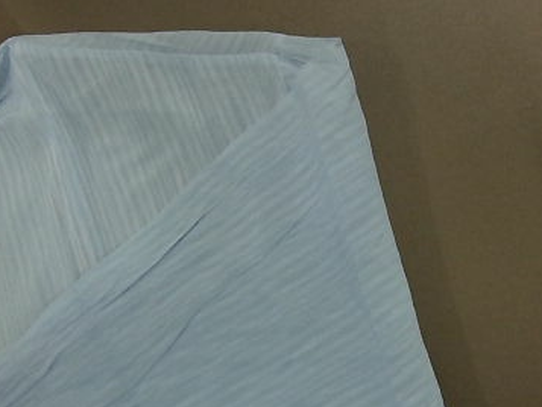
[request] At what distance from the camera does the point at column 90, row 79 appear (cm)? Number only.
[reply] 37
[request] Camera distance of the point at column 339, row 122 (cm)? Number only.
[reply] 32
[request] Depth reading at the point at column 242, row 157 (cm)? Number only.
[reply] 34
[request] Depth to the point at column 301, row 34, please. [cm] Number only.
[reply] 35
